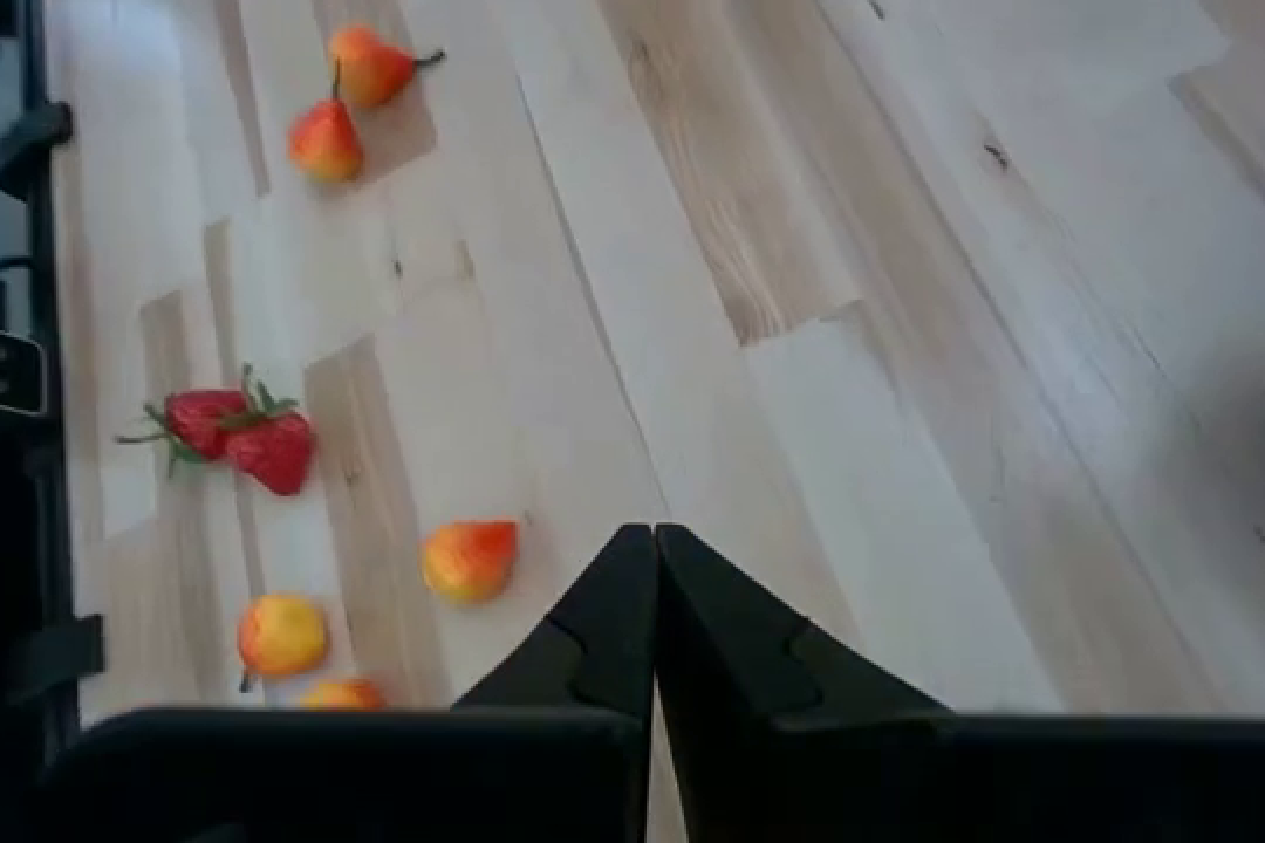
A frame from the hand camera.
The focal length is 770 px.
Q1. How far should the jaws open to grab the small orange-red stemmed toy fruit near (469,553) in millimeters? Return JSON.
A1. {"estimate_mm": 30}

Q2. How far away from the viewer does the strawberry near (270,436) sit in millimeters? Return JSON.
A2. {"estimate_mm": 302}

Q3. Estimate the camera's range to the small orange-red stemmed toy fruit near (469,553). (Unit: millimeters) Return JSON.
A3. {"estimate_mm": 259}

